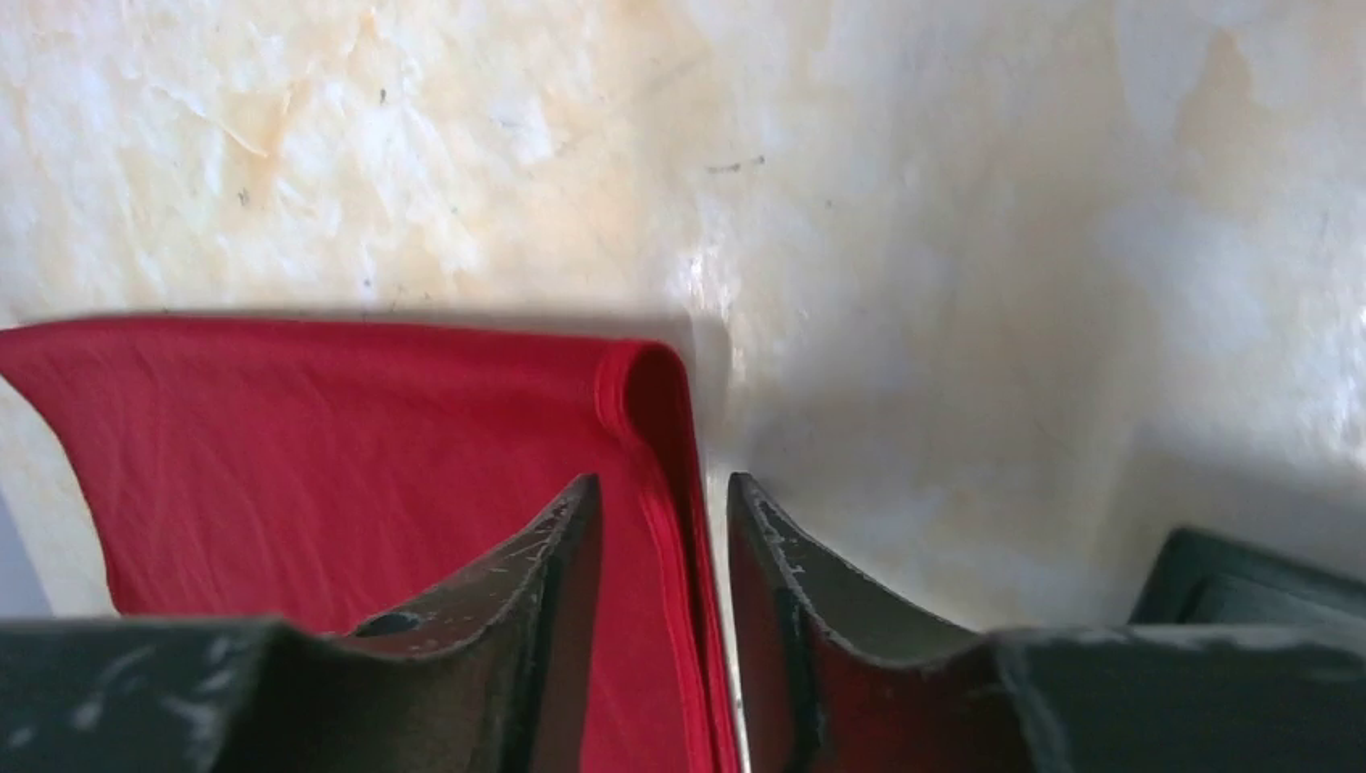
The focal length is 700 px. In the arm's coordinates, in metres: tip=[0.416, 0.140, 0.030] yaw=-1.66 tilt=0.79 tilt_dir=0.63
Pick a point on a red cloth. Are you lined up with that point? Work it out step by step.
Red cloth: pixel (314, 458)
Spot straight below the gripper: (677, 479)
Error right in the picture ≈ -0.163 m
Error up in the picture ≈ -0.037 m (measured in the arm's xy plane; from this camera angle, the point appears above the landing spot)
Picture right, in the arm's axes = (cos(yaw), sin(yaw)) = (cos(-1.66), sin(-1.66)) = (-0.089, -0.996)
Picture up, in the arm's axes = (-sin(yaw), cos(yaw)) = (0.996, -0.089)
Move = error right × picture right + error up × picture up = -0.163 × (-0.089, -0.996) + (-0.037) × (0.996, -0.089) = (-0.022, 0.166) m
Target = tip + move = (0.416, 0.140) + (-0.022, 0.166) = (0.394, 0.306) m
Length of the move = √((-0.022)² + 0.166²) = 0.167 m
Lined up (within 0.02 m)? 0.167 ≥ 0.02, so no
